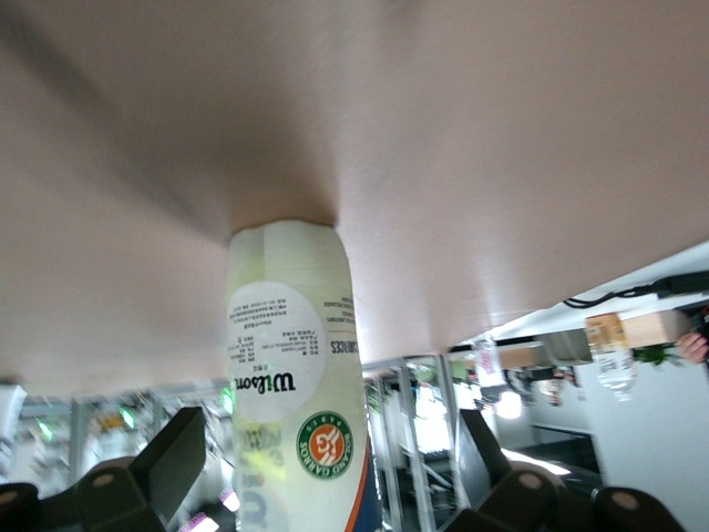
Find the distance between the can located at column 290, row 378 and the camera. 0.209 metres
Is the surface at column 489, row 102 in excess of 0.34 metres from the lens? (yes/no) no
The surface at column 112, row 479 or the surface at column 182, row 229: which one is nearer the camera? the surface at column 112, row 479
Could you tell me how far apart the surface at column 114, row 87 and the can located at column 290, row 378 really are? 0.141 metres
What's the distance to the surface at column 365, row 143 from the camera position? 0.176 metres
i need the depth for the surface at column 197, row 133 0.154 metres
